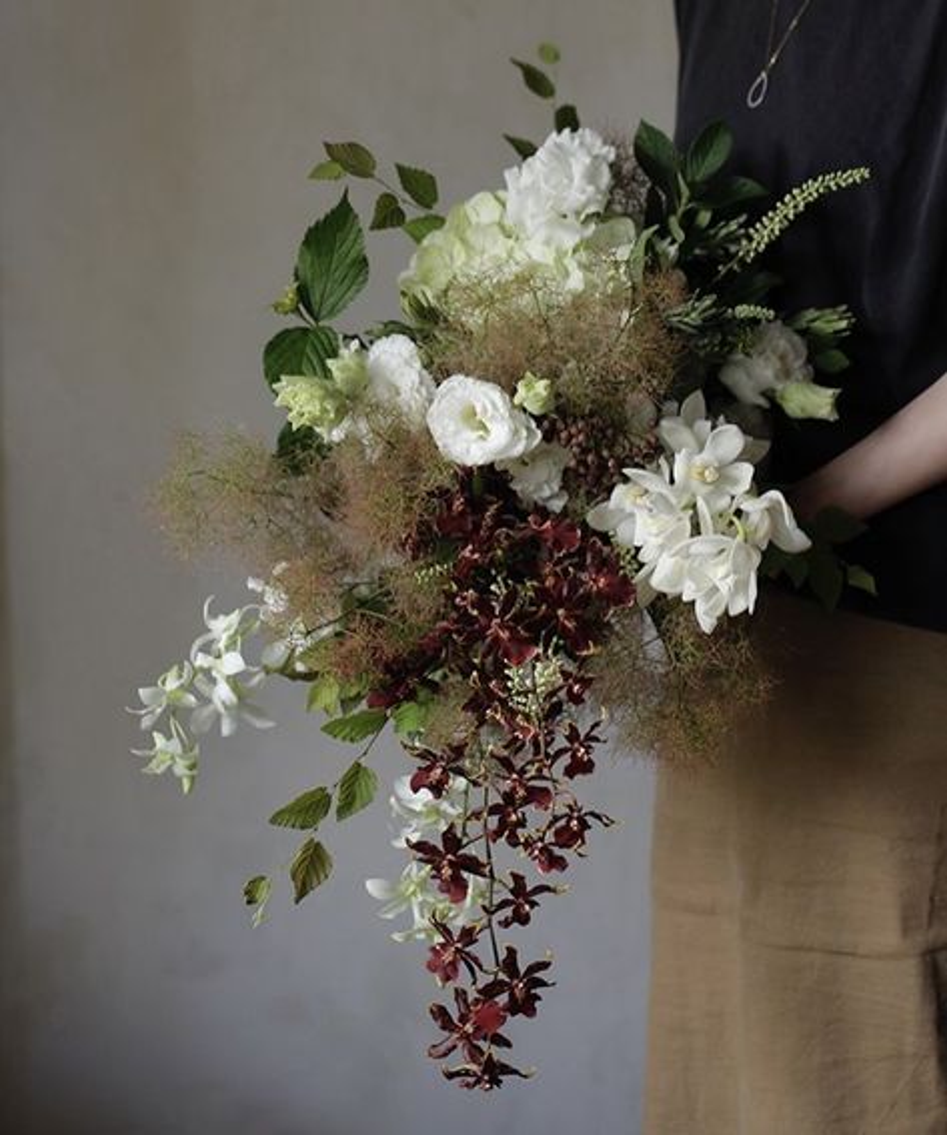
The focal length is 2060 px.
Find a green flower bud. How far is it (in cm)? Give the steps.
Pixel: (311, 403)
Edge pixels: (277, 385), (343, 417)
Size in pixels = √((343 − 277)² + (417 − 385)²) = 73 px
Actual size ≈ 4.2 cm
Depth = focal length × actual size ÷ size in pixels = 2060 × 4.2 ÷ 73 = 118.5 cm
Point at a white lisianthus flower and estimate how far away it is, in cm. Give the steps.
Pixel: (559, 189)
Edge pixels: (527, 241), (595, 133)
Size in pixels = √((595 − 527)² + (241 − 133)²) = 128 px
Actual size ≈ 7.7 cm
Depth = focal length × actual size ÷ size in pixels = 2060 × 7.7 ÷ 128 = 123.9 cm
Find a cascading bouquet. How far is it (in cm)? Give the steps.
Pixel: (513, 517)
Edge pixels: (433, 1053), (641, 125)
Size in pixels = √((641 − 433)² + (1053 − 125)²) = 951 px
Actual size ≈ 54.7 cm
Depth = focal length × actual size ÷ size in pixels = 2060 × 54.7 ÷ 951 = 118.5 cm
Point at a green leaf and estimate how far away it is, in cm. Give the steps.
Pixel: (333, 263)
Edge pixels: (321, 321), (345, 193)
Size in pixels = √((345 − 321)² + (321 − 193)²) = 130 px
Actual size ≈ 7.9 cm
Depth = focal length × actual size ÷ size in pixels = 2060 × 7.9 ÷ 130 = 125.2 cm
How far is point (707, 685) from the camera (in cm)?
119.4
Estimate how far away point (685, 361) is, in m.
1.200
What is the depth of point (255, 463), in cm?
121.4
